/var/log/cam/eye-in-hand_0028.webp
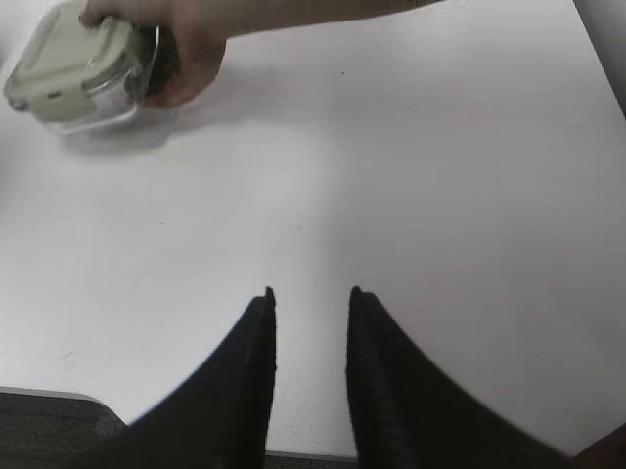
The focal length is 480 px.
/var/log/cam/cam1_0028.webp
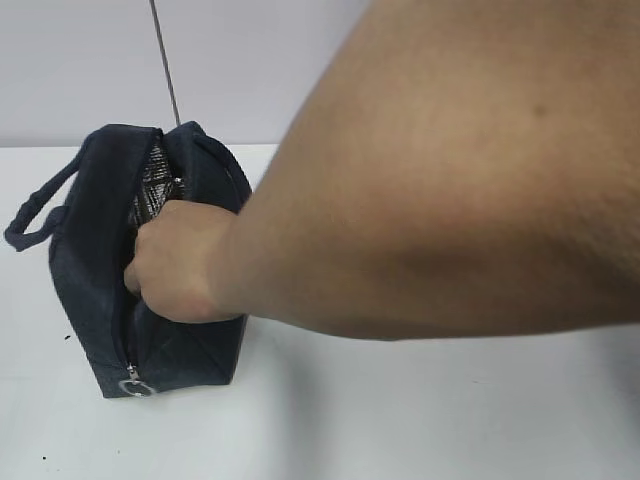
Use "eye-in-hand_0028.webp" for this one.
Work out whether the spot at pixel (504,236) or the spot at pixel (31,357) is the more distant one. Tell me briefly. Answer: Looks like the spot at pixel (504,236).
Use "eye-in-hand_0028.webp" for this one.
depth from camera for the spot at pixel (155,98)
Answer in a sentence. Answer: The spot at pixel (155,98) sits about 0.424 metres away.
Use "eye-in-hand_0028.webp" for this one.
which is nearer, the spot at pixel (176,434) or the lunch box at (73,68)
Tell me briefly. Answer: The spot at pixel (176,434), it seems.
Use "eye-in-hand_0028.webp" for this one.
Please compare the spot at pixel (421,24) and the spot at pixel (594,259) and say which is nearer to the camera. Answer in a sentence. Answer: The spot at pixel (594,259) is nearer.
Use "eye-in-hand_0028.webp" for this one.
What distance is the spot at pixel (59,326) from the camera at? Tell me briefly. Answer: Around 0.354 metres.
